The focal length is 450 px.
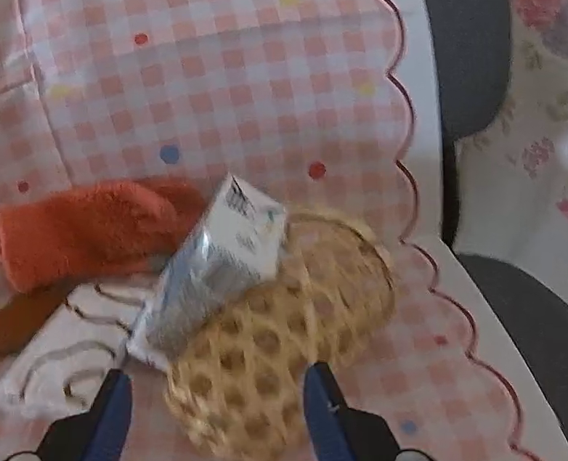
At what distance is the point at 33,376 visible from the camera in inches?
9.17

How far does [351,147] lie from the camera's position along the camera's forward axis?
1.161 ft

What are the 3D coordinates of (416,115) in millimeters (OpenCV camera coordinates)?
(108, -93, 343)

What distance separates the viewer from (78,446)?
0.246ft

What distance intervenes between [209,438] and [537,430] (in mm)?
182

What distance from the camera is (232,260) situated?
0.679ft

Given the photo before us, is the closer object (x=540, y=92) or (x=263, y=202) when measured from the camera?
(x=263, y=202)

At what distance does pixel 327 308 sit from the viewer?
0.707ft

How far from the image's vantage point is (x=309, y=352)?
19.8 centimetres

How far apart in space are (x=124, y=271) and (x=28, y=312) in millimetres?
89

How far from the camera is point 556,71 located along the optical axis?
0.465 metres

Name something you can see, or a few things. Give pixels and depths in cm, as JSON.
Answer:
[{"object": "woven basket", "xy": [275, 356], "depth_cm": 18.9}, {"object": "crumpled carton", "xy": [217, 268], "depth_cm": 20.7}, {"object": "brown strip", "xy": [6, 334], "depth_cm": 28.0}, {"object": "orange cloth", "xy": [94, 232], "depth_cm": 34.2}, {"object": "folded white napkin", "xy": [65, 363], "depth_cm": 24.4}]

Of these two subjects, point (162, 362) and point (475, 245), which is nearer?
point (162, 362)

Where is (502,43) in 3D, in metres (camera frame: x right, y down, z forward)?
(0.188, -0.159, 0.323)

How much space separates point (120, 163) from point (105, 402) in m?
0.273

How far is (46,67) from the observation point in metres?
0.288

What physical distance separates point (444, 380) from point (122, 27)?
0.324 meters

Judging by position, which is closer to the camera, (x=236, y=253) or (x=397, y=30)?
(x=236, y=253)
